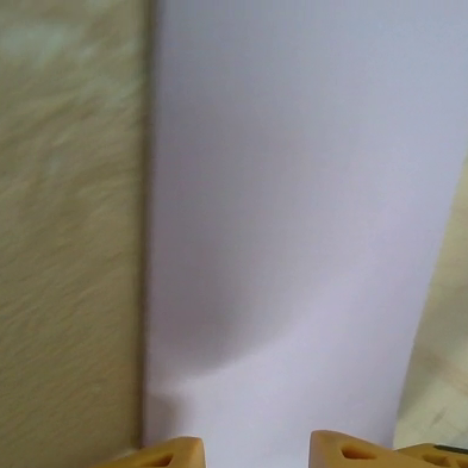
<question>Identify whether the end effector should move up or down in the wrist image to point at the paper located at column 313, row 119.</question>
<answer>up</answer>
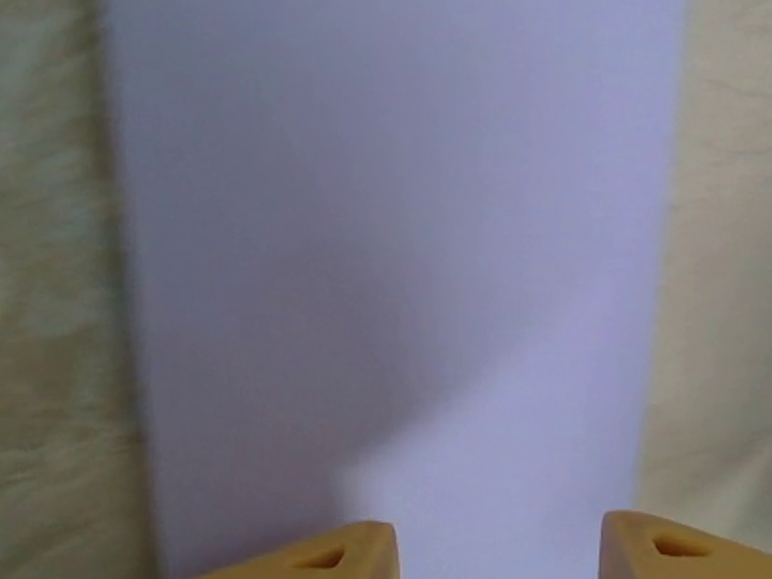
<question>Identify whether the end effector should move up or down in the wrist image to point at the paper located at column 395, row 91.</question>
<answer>up</answer>
